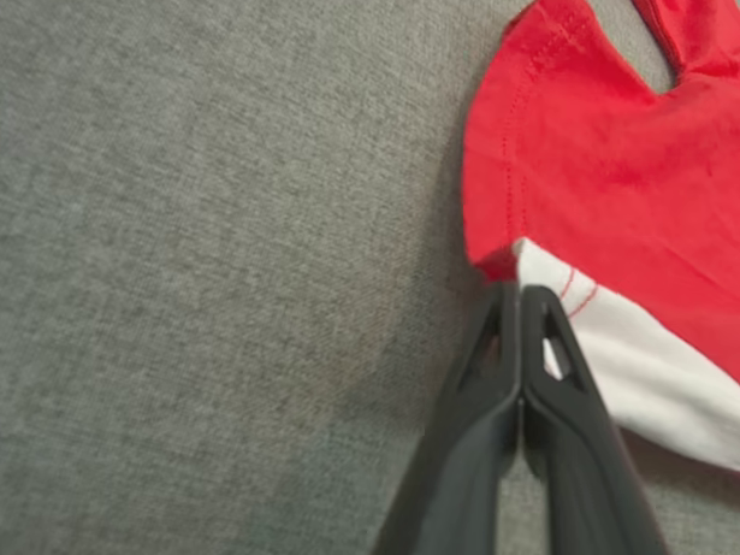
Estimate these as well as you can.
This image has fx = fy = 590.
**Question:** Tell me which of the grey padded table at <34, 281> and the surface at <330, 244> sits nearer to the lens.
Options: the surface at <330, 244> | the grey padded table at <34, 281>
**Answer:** the grey padded table at <34, 281>

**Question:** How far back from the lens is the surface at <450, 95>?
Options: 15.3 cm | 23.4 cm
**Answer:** 15.3 cm

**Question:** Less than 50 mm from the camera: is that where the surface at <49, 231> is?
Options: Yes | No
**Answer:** No

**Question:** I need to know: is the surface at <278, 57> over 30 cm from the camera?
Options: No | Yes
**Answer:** No

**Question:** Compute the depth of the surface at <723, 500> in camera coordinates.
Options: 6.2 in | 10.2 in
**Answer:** 6.2 in

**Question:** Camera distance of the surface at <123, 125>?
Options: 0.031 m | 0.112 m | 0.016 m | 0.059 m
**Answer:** 0.112 m

